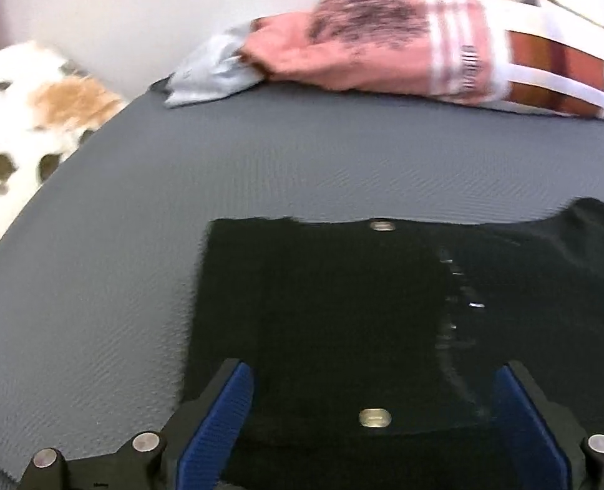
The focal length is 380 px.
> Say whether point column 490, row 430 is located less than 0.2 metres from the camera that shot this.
yep
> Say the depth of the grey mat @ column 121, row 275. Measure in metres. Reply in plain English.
Seen from the camera, the grey mat @ column 121, row 275 lies at a depth of 0.272 metres.
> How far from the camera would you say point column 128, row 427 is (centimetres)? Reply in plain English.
Point column 128, row 427 has a depth from the camera of 18.4 centimetres.
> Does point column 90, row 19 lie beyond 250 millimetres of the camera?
yep
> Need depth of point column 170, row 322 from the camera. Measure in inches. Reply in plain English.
The depth of point column 170, row 322 is 9.3 inches.
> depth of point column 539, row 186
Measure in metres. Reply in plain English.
In this image, the depth of point column 539, row 186 is roughly 0.301 metres.
